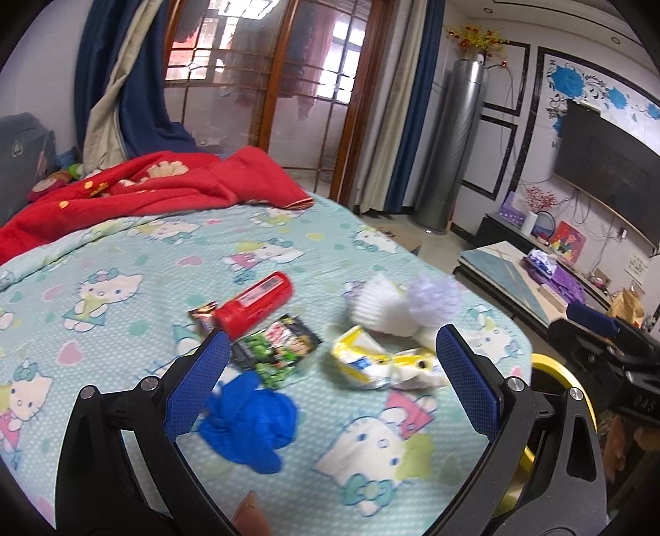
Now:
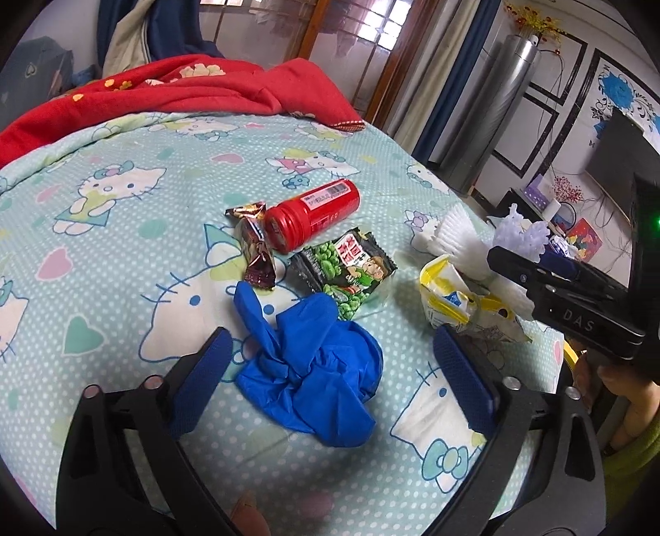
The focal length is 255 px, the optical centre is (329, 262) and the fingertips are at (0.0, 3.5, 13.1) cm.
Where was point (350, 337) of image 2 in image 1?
[265, 400]
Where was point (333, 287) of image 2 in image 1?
[265, 365]
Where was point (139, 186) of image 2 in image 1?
[124, 291]
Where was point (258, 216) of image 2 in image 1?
[211, 314]
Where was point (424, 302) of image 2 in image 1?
[341, 368]
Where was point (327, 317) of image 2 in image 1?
[247, 388]
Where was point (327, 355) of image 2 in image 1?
[247, 413]
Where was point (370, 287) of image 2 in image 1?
[294, 361]
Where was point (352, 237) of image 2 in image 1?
[279, 324]
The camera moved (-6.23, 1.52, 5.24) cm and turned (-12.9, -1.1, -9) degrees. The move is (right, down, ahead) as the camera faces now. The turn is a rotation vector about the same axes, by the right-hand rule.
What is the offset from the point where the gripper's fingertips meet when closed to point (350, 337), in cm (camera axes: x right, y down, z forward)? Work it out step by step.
Match in image 1: (265, 400)
Lens distortion: too large to triangulate
Depth ≈ 11.7 cm
Right of the camera = (x - centre x) × depth / focal length = (350 - 329) × 11.7 / 255 = 1.0 cm
Down from the camera = (y - centre y) × depth / focal length = (337 - 262) × 11.7 / 255 = 3.4 cm
From the fingertips = (right, down, depth) - fingertips = (1.0, 3.4, 11.7) - (0.0, 3.5, 13.1) = (1.0, -0.1, -1.4) cm
Between the fingers? yes
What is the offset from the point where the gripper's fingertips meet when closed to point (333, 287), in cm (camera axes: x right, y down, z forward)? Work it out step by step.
Match in image 1: (265, 365)
Lens distortion: too large to triangulate
Depth ≈ 15.9 cm
Right of the camera = (x - centre x) × depth / focal length = (333 - 329) × 15.9 / 255 = 0.2 cm
Down from the camera = (y - centre y) × depth / focal length = (287 - 262) × 15.9 / 255 = 1.6 cm
From the fingertips = (right, down, depth) - fingertips = (0.2, 1.6, 15.9) - (0.0, 3.5, 13.1) = (0.2, -1.9, 2.8) cm
Between the fingers? no
